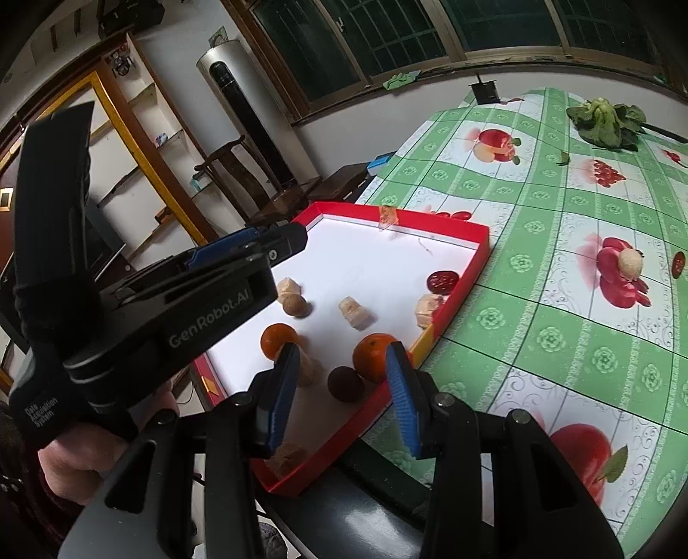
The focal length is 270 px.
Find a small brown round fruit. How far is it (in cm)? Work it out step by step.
Location: (345, 385)
Edge pixels: (332, 369), (357, 400)
Apparent size = sqrt((357 - 332)**2 + (400 - 369)**2) = 40 px
Physical size ~ 2.6 cm
Distance = focal length * physical size / apparent size = 270 * 2.6 / 40 = 17.6 cm
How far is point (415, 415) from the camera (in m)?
0.072
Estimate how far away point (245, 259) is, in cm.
9.0
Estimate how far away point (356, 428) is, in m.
0.145
